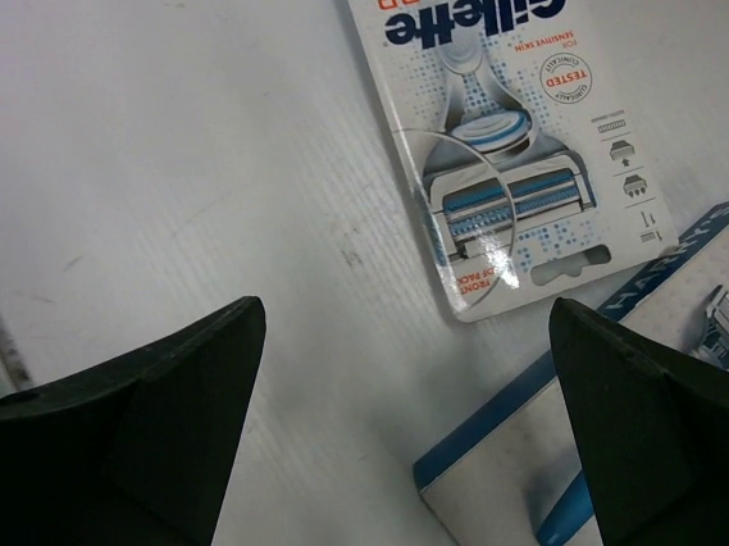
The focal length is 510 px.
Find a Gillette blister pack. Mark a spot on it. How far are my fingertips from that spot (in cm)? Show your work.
Where the fingertips would meet: at (397, 300), depth ≈ 14.9 cm
Gillette blister pack: at (533, 183), depth ≈ 21.2 cm
Forward = object depth - fingertip depth = 21.2 - 14.9 = 6.3 cm
Right of the fingertips ≈ 5.6 cm
Down from the fingertips ≈ -4.1 cm
Total distance = √(forward² + right² + down²) = √(6.3² + 5.6² + (-4.1)²) = 9.4 cm
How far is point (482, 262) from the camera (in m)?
0.206
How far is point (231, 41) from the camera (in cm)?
23.4
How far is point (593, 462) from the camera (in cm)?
11.0
